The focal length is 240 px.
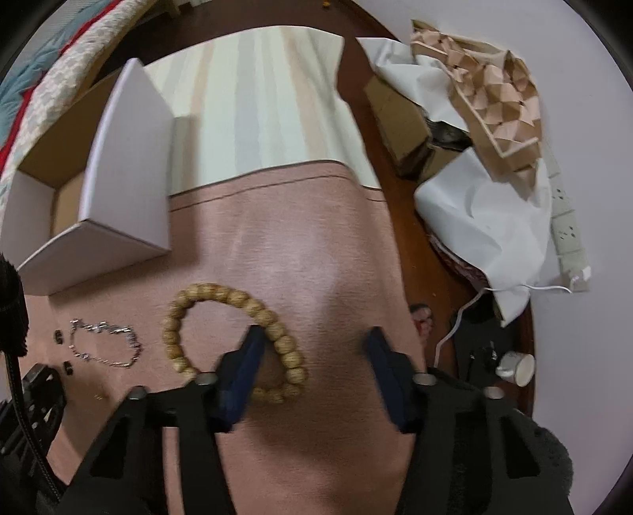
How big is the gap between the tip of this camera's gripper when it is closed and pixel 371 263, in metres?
0.052

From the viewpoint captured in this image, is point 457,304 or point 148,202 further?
point 457,304

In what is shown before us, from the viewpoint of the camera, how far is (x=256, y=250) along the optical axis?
132 millimetres

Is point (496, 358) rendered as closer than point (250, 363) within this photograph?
No

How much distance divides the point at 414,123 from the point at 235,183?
482 millimetres

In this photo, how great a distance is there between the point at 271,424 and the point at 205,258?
0.105 m

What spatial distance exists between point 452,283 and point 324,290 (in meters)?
0.565

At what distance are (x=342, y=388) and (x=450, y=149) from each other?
515 mm

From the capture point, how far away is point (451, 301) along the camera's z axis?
0.563m

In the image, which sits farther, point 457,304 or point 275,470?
point 457,304

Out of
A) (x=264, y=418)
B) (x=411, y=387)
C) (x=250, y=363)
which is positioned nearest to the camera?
(x=411, y=387)

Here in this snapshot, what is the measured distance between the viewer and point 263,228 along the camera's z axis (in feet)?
0.439

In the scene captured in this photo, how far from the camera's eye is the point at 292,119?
14.4 cm

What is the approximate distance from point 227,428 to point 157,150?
164 mm

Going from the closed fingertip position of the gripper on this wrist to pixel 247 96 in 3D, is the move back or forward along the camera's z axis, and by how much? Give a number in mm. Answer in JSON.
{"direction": "forward", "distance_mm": 19}

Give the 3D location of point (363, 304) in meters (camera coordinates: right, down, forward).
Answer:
(0.027, 0.019, 0.130)

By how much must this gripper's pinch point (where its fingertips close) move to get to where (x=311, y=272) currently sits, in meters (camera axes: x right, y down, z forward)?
(-0.003, -0.035, 0.002)

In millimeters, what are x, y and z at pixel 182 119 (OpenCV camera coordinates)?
(-105, -119, 146)

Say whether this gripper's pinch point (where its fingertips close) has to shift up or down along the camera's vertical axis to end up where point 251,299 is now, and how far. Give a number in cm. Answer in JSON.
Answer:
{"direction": "up", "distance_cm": 2.0}

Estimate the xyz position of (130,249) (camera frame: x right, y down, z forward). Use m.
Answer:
(-0.101, -0.011, 0.105)

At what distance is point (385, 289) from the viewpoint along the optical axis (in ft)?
0.474

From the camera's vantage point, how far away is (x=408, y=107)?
1.421ft

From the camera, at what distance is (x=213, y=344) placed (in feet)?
0.412

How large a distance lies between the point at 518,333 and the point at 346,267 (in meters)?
0.750

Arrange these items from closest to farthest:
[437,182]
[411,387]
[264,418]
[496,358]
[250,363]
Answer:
[411,387] → [250,363] → [264,418] → [437,182] → [496,358]

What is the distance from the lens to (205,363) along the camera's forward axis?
0.124 meters

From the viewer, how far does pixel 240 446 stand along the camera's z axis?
117 millimetres
